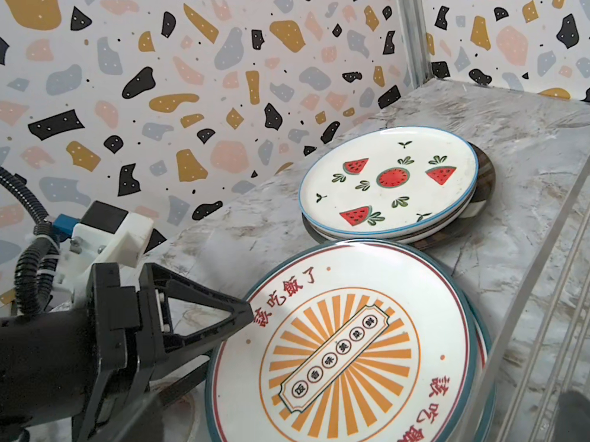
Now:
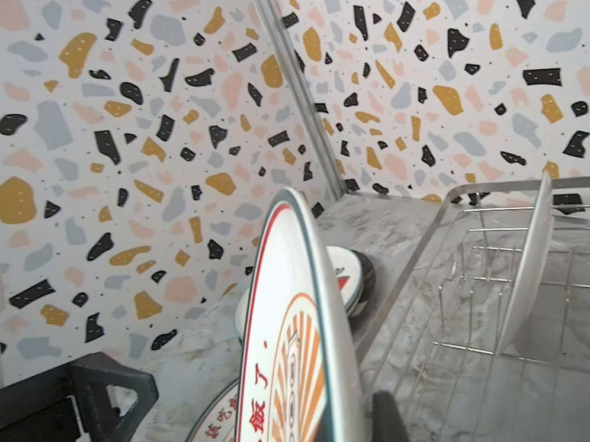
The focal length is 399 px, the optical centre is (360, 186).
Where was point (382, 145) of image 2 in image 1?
[500, 14]
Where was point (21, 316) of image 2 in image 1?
[43, 149]
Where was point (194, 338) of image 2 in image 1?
[243, 213]
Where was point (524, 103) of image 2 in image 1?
out of view
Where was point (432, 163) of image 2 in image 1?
[572, 42]
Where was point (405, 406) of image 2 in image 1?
[558, 354]
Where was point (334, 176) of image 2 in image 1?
[421, 55]
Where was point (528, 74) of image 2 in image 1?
out of view
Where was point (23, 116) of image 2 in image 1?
out of view
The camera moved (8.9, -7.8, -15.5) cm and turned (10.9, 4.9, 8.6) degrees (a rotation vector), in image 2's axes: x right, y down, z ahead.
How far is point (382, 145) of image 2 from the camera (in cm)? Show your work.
Same point in image 1: (500, 14)
Lens distortion: small, but non-square pixels can throw off triangulation
Depth by eye ≈ 84.9 cm
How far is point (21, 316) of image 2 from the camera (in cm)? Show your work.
Same point in image 1: (43, 149)
Lens distortion: small, but non-square pixels can throw off triangulation
Depth by eye ≈ 61.5 cm
